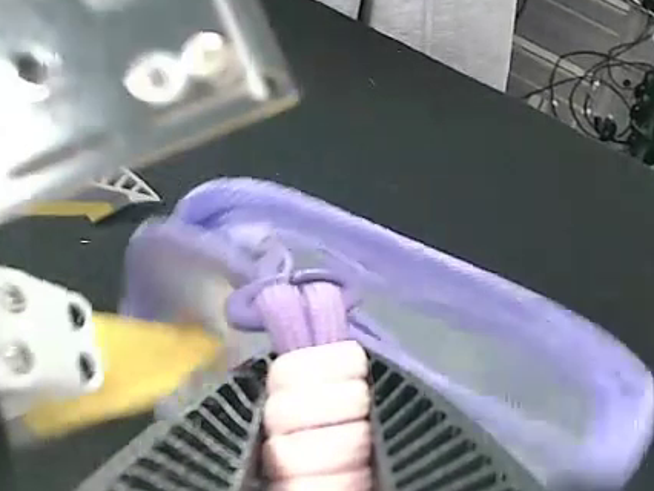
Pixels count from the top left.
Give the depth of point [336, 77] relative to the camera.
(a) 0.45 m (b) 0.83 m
a
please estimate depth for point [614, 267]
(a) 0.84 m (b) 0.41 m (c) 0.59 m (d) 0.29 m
b
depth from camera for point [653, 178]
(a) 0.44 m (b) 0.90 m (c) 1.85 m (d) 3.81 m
a
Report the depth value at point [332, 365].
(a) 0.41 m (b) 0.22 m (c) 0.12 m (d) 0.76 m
c
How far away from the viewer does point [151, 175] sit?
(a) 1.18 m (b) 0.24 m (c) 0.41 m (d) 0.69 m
c
